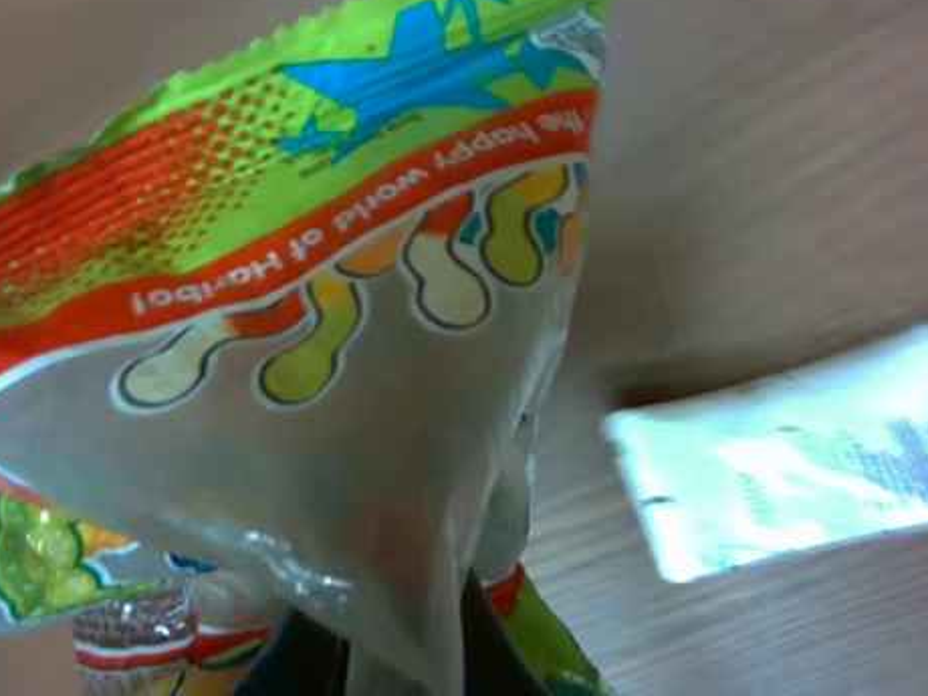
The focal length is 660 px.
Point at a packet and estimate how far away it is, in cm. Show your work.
Position in the image: (872, 444)
Edge pixels: (821, 364), (858, 539)
Span in pixels = sqrt((858 - 821)**2 + (539 - 364)**2) = 179 px
Real span ~ 6.5 cm
Distance from the camera = focal length * real span / span in pixels = 660 * 6.5 / 179 = 24.0 cm
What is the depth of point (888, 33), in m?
0.223
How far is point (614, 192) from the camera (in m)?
0.252
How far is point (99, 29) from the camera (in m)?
0.283
